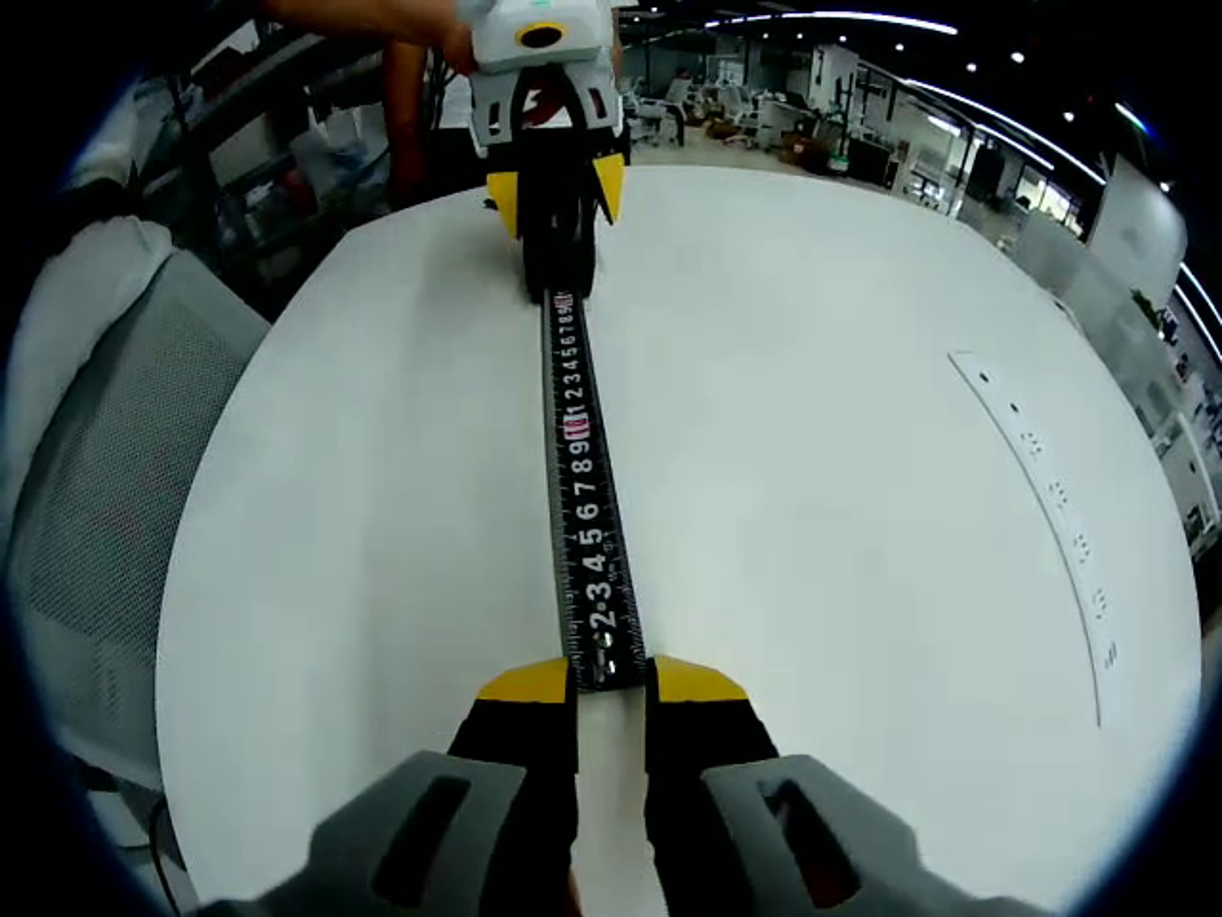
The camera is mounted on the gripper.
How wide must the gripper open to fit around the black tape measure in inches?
Around 0.9 in
